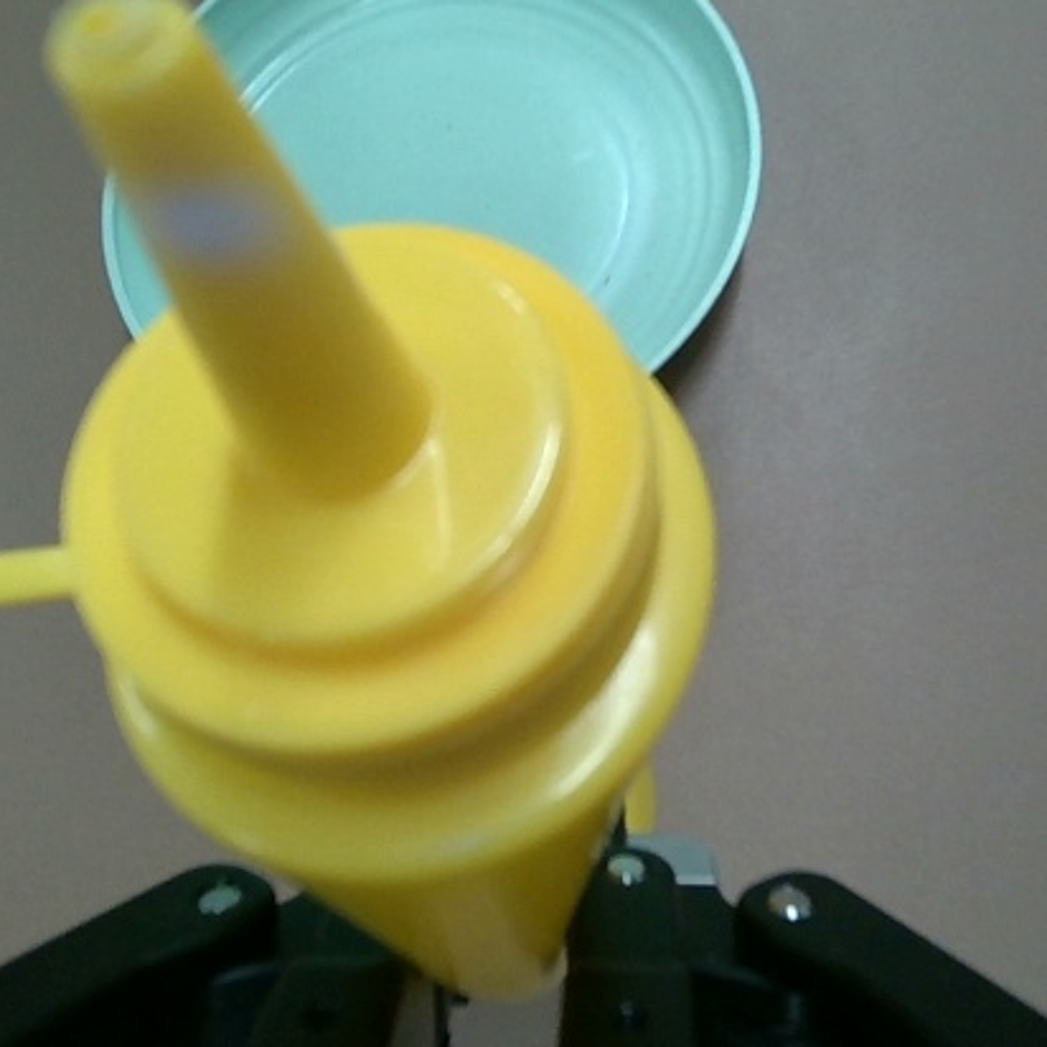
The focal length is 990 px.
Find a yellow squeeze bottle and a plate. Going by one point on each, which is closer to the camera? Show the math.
Yellow squeeze bottle: at (387, 512), depth ≈ 6.7 cm
Plate: at (489, 67), depth ≈ 32.4 cm
Depths: 6.7 < 32.4
Closer to the camera: yellow squeeze bottle
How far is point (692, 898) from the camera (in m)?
0.12
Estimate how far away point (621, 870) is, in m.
0.12
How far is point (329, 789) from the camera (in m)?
0.07
